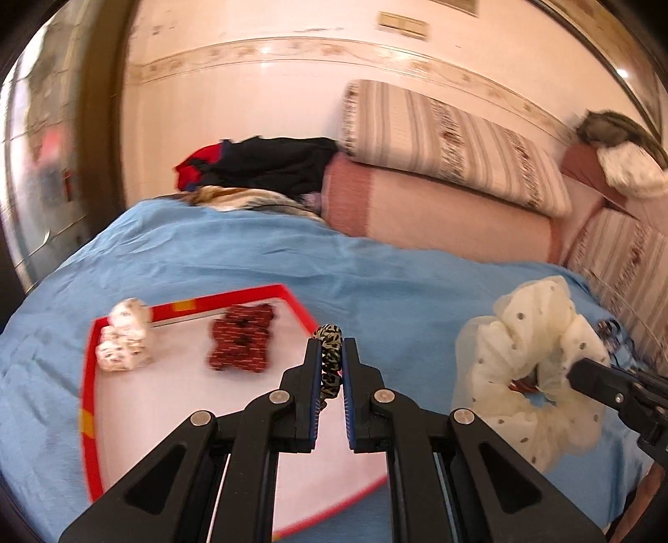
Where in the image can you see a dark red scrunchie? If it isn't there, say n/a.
<240, 342>
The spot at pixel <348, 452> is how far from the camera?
Approximately 18.5 cm.
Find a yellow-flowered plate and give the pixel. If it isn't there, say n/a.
n/a
